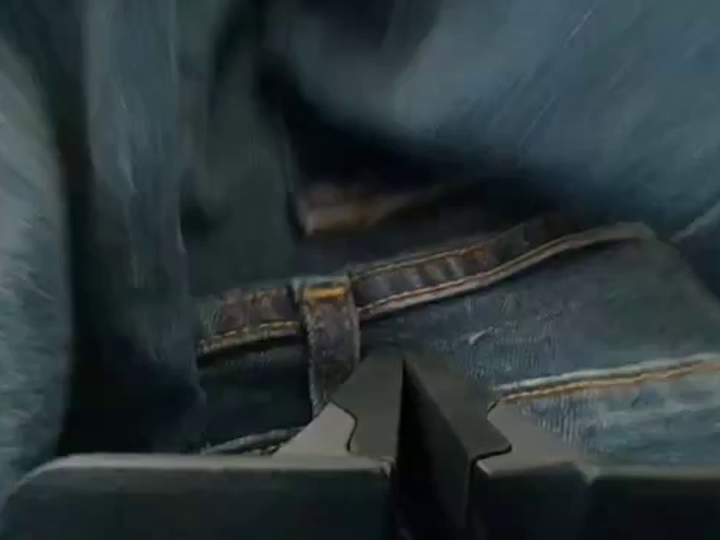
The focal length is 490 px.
Between pixel x=537, y=432 and pixel x=309, y=480, which is nearer the lens?
pixel x=309, y=480
What's the camera depth reading for pixel x=380, y=411? Answer in cm. Just the number.
6.9
How far back from the lens is pixel x=603, y=513? Answer in cm. Just the number.
3.5
Checking: how far is pixel x=377, y=429 from my camera right now? Answer in cm. Just the number.
6.4
What's the camera's distance to pixel x=503, y=431? Answer in cm. Just the number.
6.4
